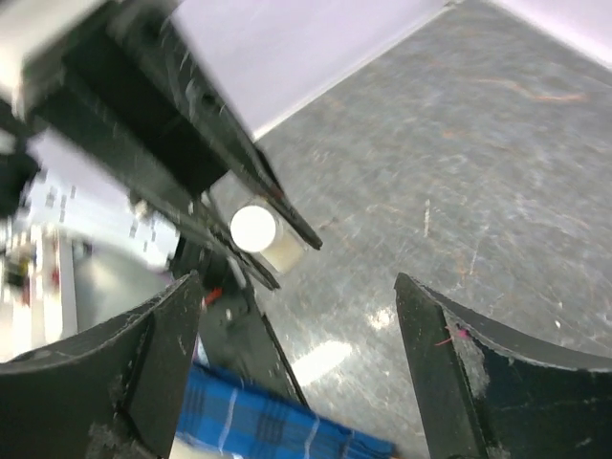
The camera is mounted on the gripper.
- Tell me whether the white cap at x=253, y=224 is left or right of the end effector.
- Left.
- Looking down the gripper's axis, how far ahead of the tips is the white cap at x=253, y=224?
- Roughly 1.8 centimetres.
